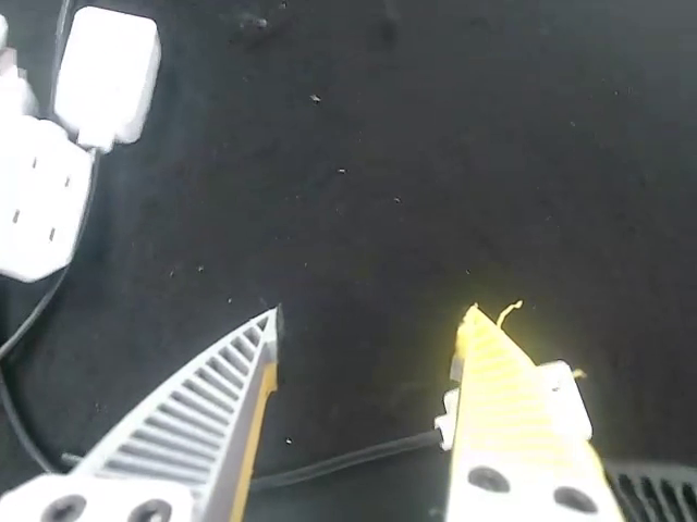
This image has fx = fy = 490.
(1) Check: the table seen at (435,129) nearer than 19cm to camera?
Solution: nope
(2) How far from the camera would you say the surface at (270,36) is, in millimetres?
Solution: 254mm
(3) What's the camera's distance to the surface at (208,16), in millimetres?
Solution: 249mm
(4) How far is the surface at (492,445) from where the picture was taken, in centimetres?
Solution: 8.3cm
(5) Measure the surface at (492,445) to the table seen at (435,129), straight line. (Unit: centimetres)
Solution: 19.9cm
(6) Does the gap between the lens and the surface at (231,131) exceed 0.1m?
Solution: yep
